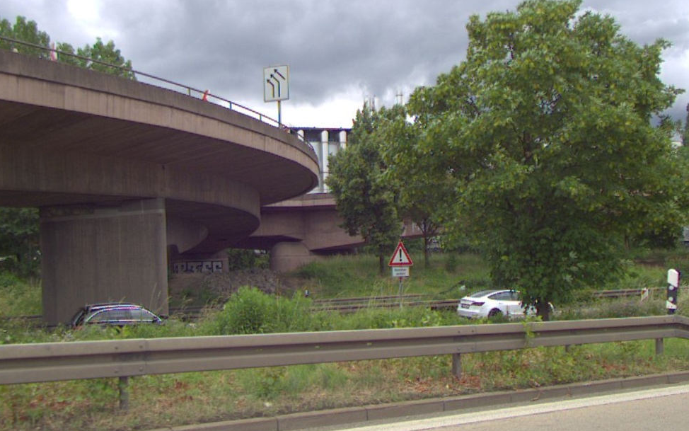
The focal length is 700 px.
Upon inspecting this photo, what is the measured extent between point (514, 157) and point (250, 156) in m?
19.0

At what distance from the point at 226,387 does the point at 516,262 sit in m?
10.5

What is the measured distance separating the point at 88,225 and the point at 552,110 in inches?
718

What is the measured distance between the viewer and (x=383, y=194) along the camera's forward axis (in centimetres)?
5254

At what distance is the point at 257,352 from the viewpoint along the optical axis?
659 cm

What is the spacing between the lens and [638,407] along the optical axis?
7.50 metres

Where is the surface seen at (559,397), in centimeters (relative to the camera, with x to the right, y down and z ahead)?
(239, 196, 795)

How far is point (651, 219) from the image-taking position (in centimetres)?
1556

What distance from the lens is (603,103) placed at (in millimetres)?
15292

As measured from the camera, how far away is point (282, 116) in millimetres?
37292

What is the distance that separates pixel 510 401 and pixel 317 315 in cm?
760

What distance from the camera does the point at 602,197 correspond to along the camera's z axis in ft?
54.2

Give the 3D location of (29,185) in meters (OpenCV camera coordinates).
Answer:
(-10.33, -0.96, 22.04)

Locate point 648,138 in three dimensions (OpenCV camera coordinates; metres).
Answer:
(5.88, -1.42, 14.35)

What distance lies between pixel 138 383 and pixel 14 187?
16895mm

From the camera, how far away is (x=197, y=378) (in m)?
6.77

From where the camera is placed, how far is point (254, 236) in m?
77.3

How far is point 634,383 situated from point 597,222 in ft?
28.4

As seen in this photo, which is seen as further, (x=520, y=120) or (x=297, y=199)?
(x=297, y=199)

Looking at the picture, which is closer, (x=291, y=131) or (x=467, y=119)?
(x=467, y=119)

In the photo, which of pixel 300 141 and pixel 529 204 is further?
pixel 300 141

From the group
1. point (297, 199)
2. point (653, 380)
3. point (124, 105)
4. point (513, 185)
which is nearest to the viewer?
point (653, 380)

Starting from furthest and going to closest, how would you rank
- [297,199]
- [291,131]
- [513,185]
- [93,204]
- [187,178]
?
1. [297,199]
2. [291,131]
3. [187,178]
4. [93,204]
5. [513,185]
